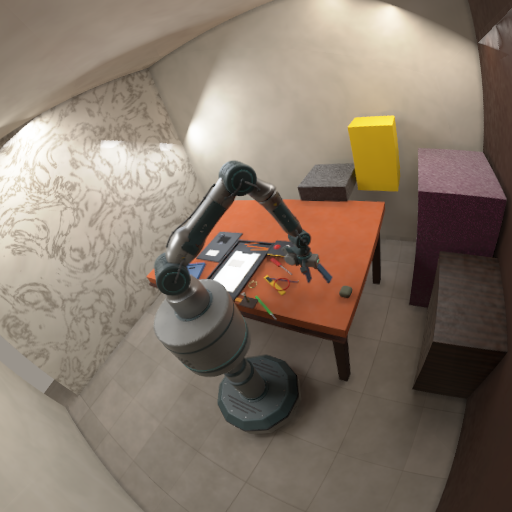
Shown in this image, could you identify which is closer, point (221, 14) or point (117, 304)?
point (221, 14)

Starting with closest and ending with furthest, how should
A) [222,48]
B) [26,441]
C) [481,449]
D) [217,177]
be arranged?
[481,449] → [26,441] → [222,48] → [217,177]

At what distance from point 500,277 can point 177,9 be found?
229.0 cm

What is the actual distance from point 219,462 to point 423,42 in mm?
2996

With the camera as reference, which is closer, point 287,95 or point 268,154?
point 287,95

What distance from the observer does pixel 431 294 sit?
147.1 centimetres

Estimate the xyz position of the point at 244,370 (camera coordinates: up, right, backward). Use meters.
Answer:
(-0.575, -0.058, -1.245)

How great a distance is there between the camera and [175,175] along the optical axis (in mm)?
2816

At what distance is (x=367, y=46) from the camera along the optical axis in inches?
50.90

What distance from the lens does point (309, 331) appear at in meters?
1.137

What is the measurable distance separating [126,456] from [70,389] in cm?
100.4

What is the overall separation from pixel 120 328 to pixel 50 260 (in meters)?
1.020

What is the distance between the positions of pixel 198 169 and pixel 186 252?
2.402 meters

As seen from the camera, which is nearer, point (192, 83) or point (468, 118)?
point (468, 118)

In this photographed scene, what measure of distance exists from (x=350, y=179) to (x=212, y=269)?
1139 millimetres

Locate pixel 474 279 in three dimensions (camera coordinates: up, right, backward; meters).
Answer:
(-0.121, 1.128, -1.037)

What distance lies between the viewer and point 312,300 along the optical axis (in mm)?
1191

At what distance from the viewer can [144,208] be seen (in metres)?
2.548

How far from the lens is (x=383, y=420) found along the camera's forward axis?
3.964 feet

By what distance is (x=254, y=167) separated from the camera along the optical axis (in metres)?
2.571

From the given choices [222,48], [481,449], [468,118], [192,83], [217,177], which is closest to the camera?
[481,449]

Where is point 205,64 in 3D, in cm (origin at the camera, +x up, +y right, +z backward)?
(175.5, -46.3, -195.4)

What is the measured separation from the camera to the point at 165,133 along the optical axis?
260.4 centimetres
